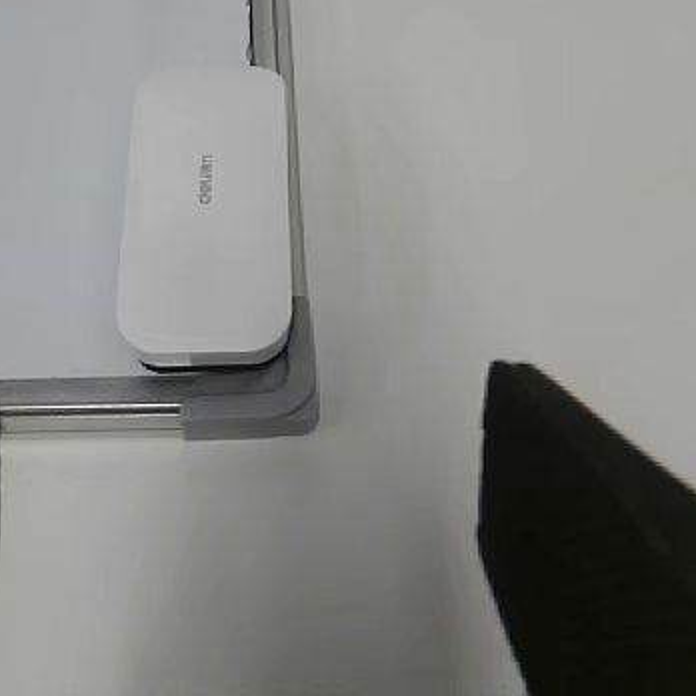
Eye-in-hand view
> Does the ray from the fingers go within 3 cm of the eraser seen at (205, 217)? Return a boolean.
false
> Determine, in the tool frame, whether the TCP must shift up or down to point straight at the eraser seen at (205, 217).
down
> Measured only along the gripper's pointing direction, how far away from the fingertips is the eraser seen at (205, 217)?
22.3 cm
